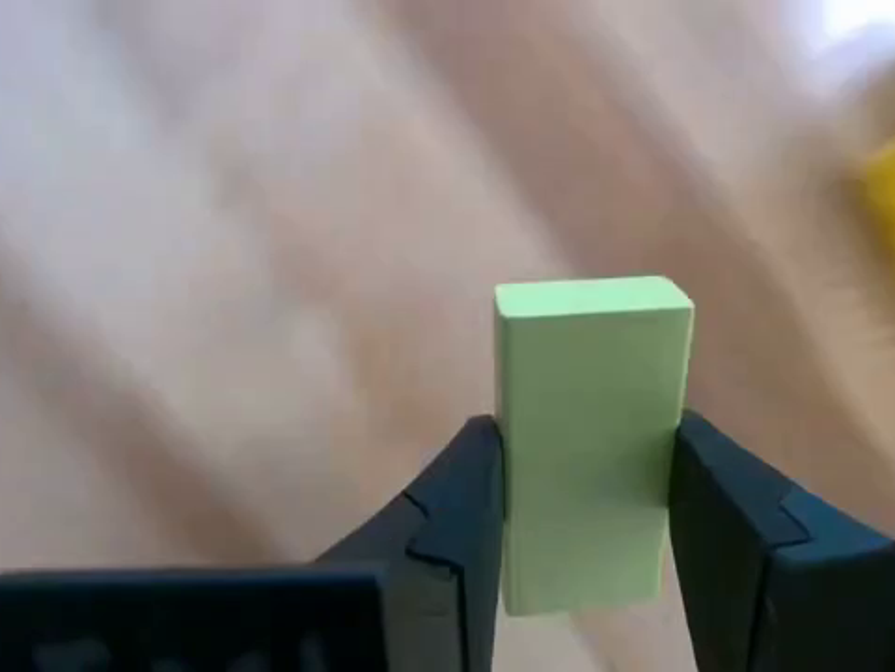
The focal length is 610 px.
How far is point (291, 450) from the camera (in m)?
0.131
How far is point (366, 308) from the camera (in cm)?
13.5
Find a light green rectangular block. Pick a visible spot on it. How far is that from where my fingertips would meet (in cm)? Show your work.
Where the fingertips would meet: at (581, 440), depth ~ 10.9 cm
Light green rectangular block: at (593, 335), depth ~ 9.0 cm
Forward = object depth - fingertip depth = 9.0 - 10.9 = -1.9 cm
Right of the fingertips ~ 0.0 cm
Down from the fingertips ~ -1.9 cm
Total distance = sqrt(forward**2 + right**2 + down**2) = sqrt((-1.9)**2 + 0.0**2 + (-1.9)**2) = 2.7 cm
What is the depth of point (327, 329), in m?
0.133
